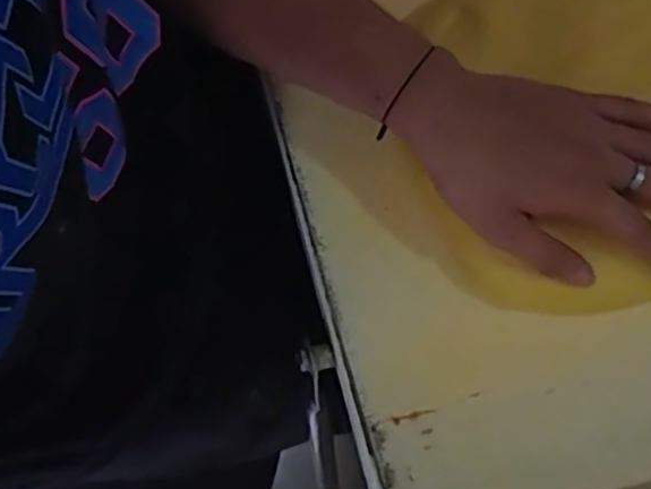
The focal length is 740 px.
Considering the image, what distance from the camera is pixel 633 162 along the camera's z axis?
0.40 m

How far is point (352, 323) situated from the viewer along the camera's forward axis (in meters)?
0.43

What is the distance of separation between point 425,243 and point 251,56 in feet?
0.49

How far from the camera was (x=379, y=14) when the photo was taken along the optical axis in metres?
0.40

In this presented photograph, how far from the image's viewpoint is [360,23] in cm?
38.8

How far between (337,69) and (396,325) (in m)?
0.15

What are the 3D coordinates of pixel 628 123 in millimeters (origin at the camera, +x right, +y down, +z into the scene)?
(163, -65, 402)

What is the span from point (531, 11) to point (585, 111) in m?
0.08

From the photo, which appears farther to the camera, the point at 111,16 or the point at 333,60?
the point at 333,60

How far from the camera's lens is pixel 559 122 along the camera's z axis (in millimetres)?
388

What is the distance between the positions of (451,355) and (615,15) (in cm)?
22.4

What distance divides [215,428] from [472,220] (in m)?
0.24

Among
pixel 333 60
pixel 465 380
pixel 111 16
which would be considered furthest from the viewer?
pixel 465 380

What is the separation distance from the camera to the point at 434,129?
379 millimetres

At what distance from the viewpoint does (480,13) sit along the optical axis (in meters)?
0.45

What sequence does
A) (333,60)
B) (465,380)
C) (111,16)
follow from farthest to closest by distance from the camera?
(465,380), (333,60), (111,16)

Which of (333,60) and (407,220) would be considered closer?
(333,60)

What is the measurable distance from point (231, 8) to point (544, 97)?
173mm

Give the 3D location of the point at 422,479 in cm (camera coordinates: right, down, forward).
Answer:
(5.5, 13.2, 41.6)

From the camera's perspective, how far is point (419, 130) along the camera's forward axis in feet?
1.25

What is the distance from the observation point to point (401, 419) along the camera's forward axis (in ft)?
1.38

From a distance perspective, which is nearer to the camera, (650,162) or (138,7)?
(138,7)

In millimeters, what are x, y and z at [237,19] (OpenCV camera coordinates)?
(-48, -121, 399)
